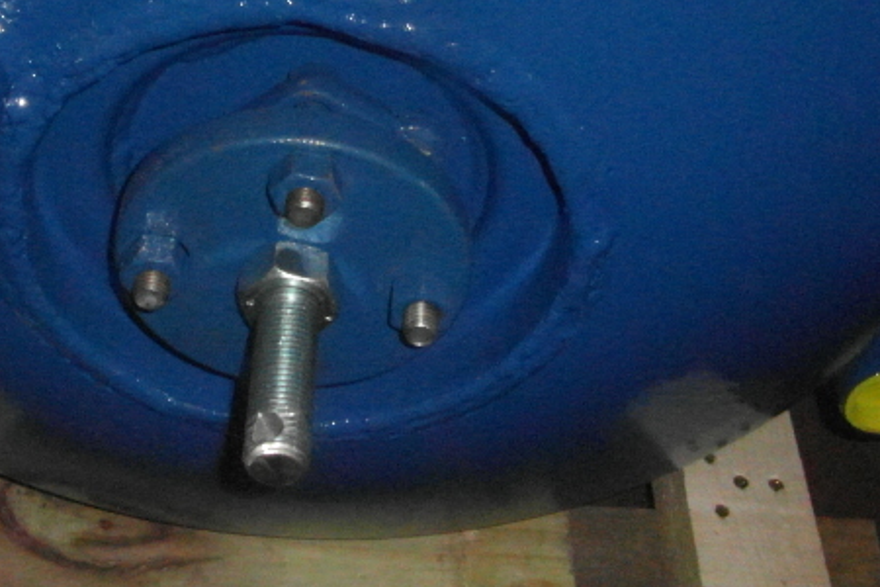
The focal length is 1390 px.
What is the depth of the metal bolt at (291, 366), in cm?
64.3
